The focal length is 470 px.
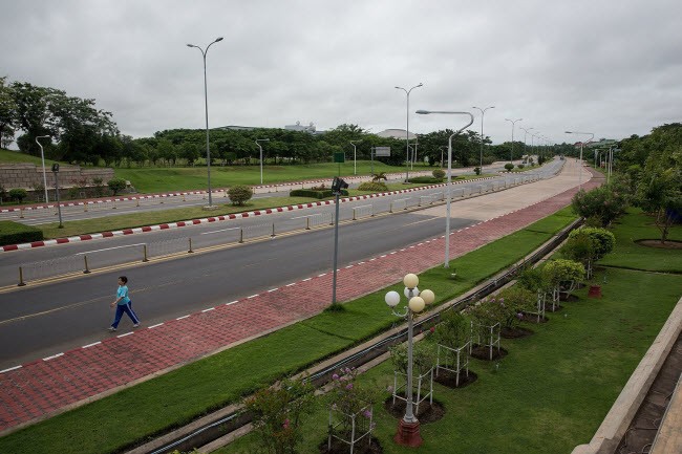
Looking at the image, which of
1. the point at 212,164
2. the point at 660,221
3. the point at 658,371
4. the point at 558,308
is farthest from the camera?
the point at 212,164

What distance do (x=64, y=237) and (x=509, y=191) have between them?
4165cm

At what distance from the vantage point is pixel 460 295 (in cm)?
1422

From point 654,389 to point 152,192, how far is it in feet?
143

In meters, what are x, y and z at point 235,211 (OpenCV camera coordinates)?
(-6.96, -1.04, 30.83)

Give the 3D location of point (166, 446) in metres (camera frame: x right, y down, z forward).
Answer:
(-2.65, 3.33, 7.08)

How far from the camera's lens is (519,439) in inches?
291

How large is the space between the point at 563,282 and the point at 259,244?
12813mm

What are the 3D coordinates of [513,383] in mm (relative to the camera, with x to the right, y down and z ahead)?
(3415, 3093, 9234)

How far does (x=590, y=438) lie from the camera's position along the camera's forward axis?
7383 millimetres

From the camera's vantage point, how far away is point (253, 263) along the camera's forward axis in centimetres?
1800

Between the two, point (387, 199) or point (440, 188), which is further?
point (440, 188)

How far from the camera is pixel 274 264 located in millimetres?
17922

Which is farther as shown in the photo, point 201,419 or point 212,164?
point 212,164

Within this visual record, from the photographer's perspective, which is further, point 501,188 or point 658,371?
point 501,188

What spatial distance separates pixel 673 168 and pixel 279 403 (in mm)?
23616

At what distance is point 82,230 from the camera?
78.2 feet

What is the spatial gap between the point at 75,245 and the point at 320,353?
628 inches

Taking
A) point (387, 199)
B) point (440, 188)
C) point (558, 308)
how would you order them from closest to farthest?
point (558, 308), point (387, 199), point (440, 188)

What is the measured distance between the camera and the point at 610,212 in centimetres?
2303

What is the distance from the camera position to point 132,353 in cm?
1008

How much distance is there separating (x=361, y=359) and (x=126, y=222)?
20.3 m

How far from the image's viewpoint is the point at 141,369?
9359 mm
